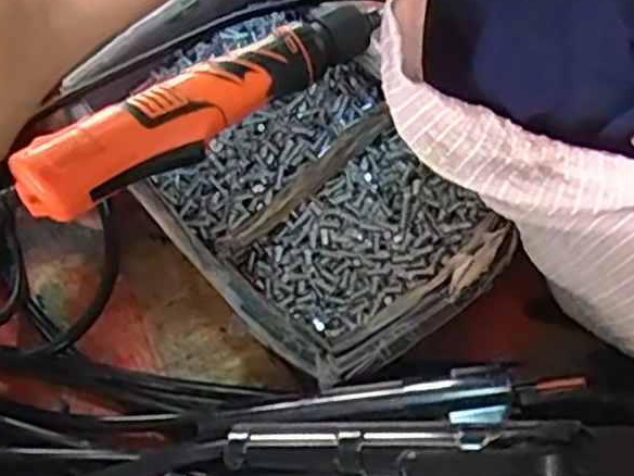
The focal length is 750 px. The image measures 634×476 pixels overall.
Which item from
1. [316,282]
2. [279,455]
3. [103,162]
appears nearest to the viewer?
[279,455]

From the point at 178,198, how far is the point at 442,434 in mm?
227

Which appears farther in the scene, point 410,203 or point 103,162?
point 410,203

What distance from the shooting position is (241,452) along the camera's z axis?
34.3cm

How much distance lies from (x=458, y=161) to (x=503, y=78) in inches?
1.50

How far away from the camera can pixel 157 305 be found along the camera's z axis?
0.47 meters

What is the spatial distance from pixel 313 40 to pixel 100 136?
0.14 m

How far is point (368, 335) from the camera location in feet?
1.33

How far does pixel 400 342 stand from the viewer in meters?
0.40

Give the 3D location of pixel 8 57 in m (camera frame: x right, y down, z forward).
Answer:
(-0.122, -0.071, 0.291)

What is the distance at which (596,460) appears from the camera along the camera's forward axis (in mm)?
319

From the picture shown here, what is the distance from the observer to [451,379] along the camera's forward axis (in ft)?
1.22

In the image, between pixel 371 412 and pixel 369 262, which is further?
pixel 369 262

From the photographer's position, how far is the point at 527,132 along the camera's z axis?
0.29 metres

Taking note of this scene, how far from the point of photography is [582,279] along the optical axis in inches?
13.55

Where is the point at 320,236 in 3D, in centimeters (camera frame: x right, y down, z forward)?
(0.2, -0.1, 45.2)

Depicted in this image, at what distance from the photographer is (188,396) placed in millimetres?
422

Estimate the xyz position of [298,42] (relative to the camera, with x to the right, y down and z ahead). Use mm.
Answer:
(-11, -115, 438)

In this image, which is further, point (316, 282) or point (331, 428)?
point (316, 282)

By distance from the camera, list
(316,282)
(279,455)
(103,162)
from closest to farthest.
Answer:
(279,455), (103,162), (316,282)

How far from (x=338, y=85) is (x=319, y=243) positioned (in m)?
0.11

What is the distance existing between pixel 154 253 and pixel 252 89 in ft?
0.42

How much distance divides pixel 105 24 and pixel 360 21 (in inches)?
7.63
